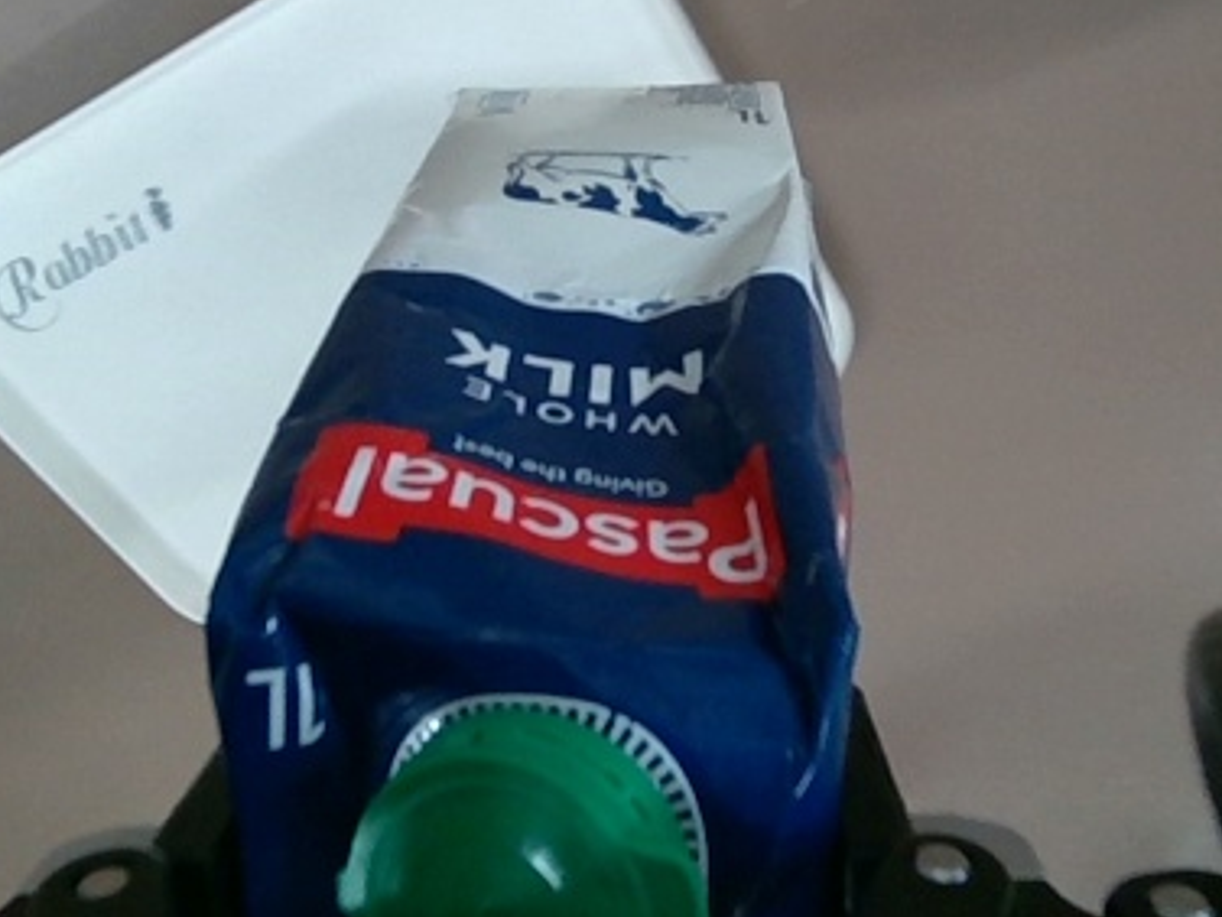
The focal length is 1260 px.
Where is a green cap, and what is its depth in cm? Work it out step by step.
Pixel: (524, 908)
Edge pixels: (342, 881), (700, 881)
Size in the image = 700 - 342 = 358 px
Actual size ~ 3.3 cm
Distance from the camera = focal length * actual size / size in the image = 1260 * 3.3 / 358 = 11.6 cm
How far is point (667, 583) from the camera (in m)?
0.132
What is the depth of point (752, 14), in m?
0.394
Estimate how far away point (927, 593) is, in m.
0.518
